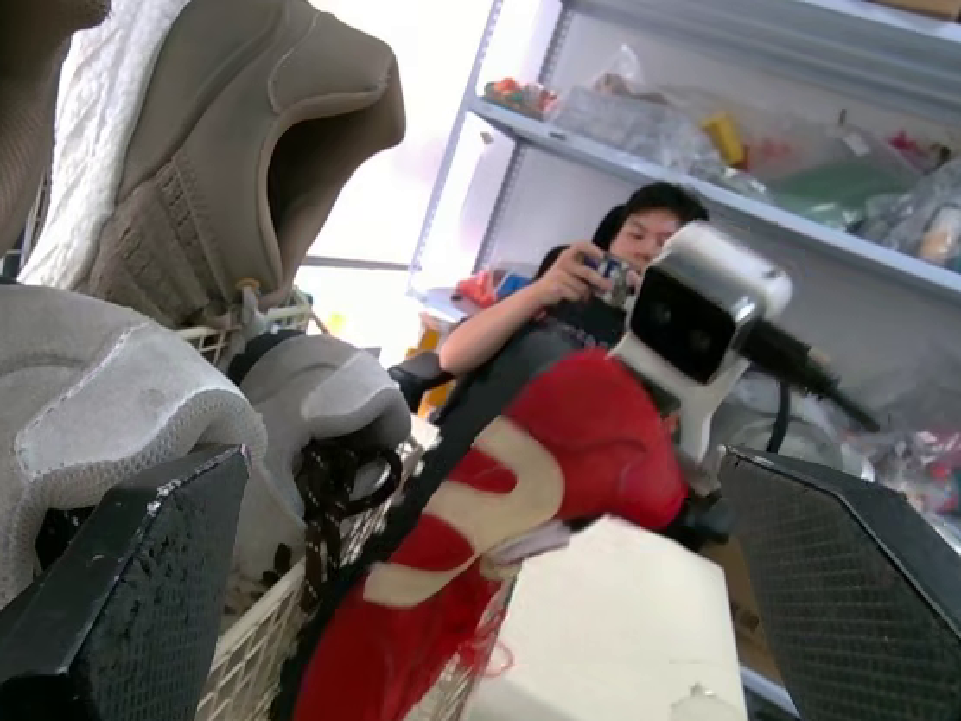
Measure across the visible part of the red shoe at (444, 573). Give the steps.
Real size ≈ 14.6 cm
Edge pixels: (273, 708), (654, 409)
Apparent size = √((654 - 273)² + (708 - 409)²) = 484 px
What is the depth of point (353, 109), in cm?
22.4
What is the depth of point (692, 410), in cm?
27.3
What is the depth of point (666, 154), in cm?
148.6
